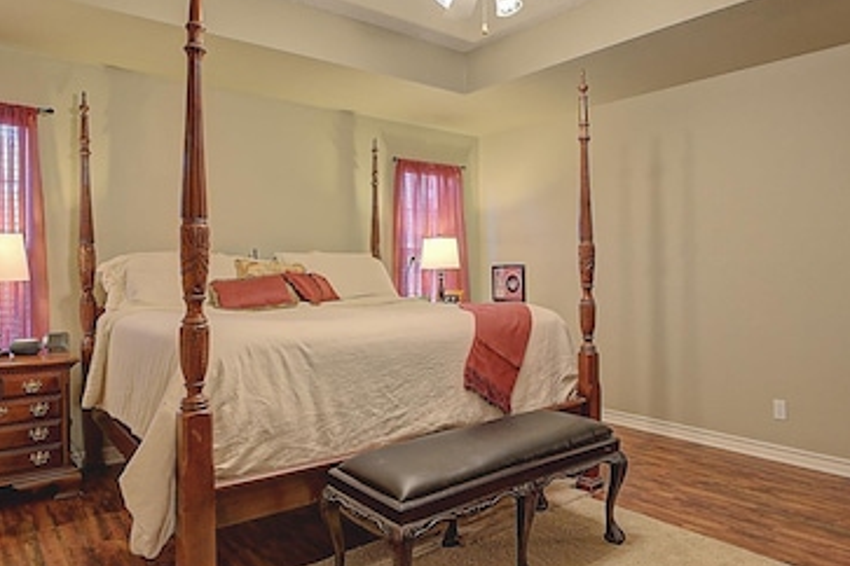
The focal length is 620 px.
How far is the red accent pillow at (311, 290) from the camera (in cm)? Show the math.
Opposite edges: (283, 272), (339, 300)
Physical span ≈ 39.4 cm
Apparent span = sqrt((339 - 283)^2 + (300 - 272)^2) = 63 px
Depth = focal length * physical span / apparent span = 620 * 39.4 / 63 = 387.7 cm
